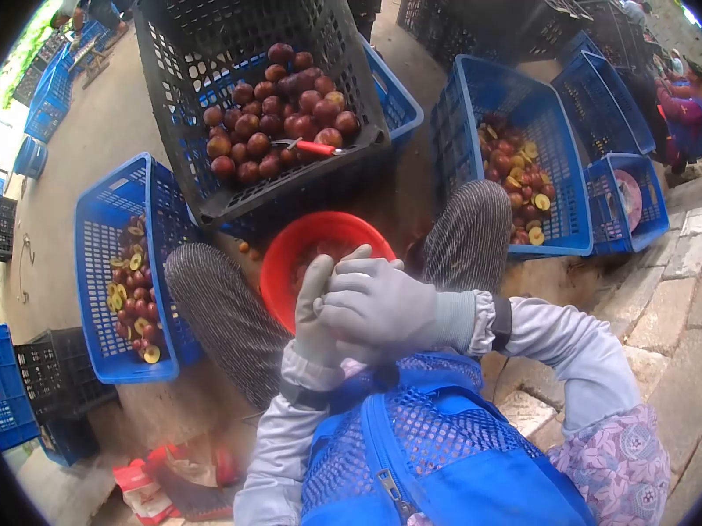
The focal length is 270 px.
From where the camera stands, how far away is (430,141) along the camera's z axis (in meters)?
0.802

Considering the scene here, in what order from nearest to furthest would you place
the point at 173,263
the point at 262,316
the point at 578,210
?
the point at 173,263, the point at 262,316, the point at 578,210

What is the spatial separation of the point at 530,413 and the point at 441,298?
0.552m

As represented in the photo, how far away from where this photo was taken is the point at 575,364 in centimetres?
19.4

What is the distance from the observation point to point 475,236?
0.344m

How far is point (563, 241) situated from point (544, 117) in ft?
1.364

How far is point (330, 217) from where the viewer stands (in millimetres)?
551

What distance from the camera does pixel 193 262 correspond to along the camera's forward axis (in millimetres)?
338

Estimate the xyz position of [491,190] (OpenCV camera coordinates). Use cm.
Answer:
(20.1, -10.4, 33.7)

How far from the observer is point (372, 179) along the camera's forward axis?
28.53 inches

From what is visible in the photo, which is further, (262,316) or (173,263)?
(262,316)

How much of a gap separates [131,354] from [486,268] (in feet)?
3.210

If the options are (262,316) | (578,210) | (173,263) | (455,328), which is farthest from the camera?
(578,210)

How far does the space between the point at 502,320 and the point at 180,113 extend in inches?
23.72

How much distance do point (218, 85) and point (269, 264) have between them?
0.467m

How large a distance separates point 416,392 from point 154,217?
2.048ft

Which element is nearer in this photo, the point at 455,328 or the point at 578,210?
the point at 455,328

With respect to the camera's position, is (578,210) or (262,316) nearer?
(262,316)

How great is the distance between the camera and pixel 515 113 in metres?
0.704

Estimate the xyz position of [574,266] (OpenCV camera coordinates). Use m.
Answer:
(0.870, 0.014, 0.780)

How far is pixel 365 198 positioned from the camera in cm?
78.8

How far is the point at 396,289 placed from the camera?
0.786 feet

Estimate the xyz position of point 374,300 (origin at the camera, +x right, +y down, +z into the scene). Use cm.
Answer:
(2.1, 3.3, 23.7)
